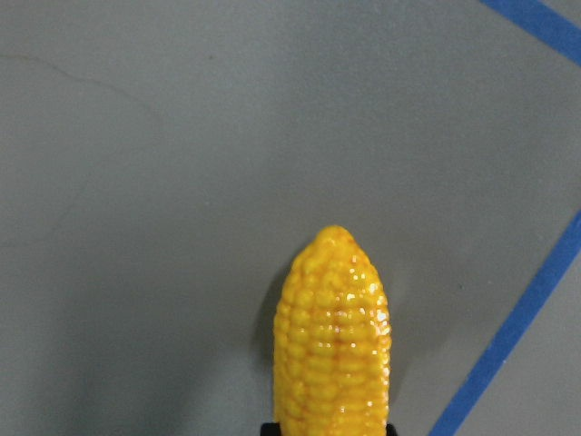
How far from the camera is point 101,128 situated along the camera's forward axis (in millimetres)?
144

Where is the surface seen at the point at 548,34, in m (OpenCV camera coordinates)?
(0.089, -0.063, 0.143)

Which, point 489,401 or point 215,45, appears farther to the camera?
point 489,401

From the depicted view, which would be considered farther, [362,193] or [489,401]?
[489,401]

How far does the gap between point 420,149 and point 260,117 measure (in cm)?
5.8

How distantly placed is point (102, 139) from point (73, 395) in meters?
0.101

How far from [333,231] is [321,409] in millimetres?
56

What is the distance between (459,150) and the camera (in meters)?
0.150

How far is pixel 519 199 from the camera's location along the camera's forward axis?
0.509ft

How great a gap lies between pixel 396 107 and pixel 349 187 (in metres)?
0.032

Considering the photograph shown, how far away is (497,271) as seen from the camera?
6.32 inches

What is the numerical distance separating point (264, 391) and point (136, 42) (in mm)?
137

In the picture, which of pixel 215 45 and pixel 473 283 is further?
pixel 473 283

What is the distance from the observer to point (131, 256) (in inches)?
6.05

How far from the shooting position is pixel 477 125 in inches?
5.86

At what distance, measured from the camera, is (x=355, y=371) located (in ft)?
0.417

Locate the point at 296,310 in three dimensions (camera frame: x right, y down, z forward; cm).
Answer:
(0.2, 3.0, 13.2)

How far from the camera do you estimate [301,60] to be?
0.142 metres

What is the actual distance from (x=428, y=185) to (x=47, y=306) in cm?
14.8

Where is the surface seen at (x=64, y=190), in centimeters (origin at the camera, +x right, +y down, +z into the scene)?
(-8.0, -0.9, 14.8)

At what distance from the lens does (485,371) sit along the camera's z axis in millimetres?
169
